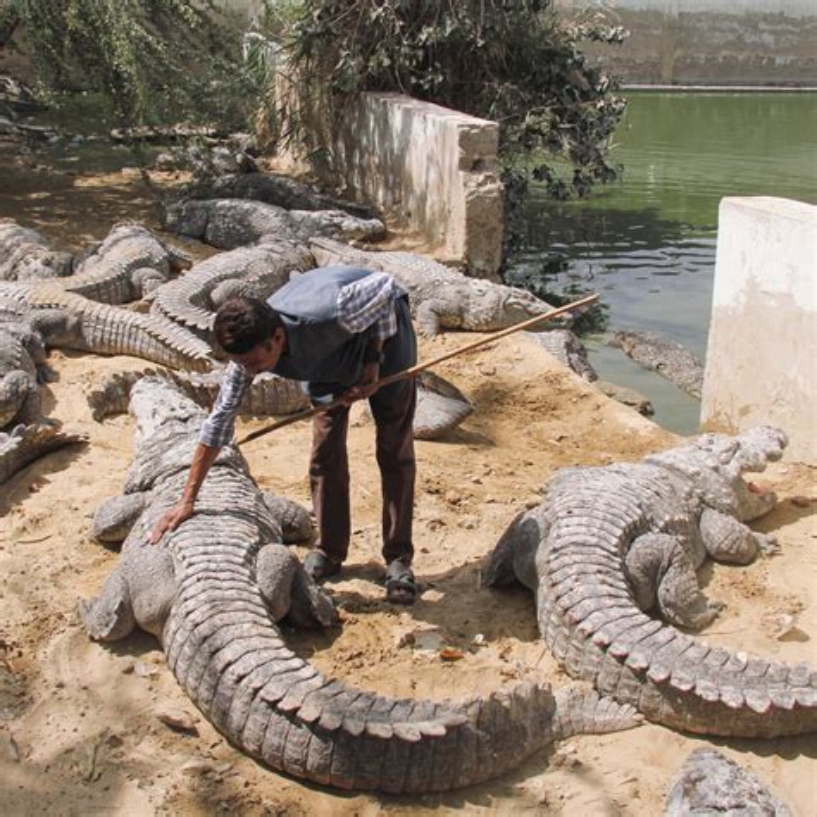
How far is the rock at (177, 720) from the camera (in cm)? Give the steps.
Edges: (155, 715), (197, 730)
Physical size ≈ 14.6 cm
Size in pixels = √((197 - 155)² + (730 - 715)²) = 45 px
Focal length ≈ 1030 px
Depth = focal length · physical size / size in pixels = 1030 · 14.6 / 45 = 334.2 cm
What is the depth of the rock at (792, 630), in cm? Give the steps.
Edges: (774, 636), (810, 636)
Physical size ≈ 14.3 cm
Size in pixels = 810 - 774 = 36 px
Depth = focal length · physical size / size in pixels = 1030 · 14.3 / 36 = 409.1 cm
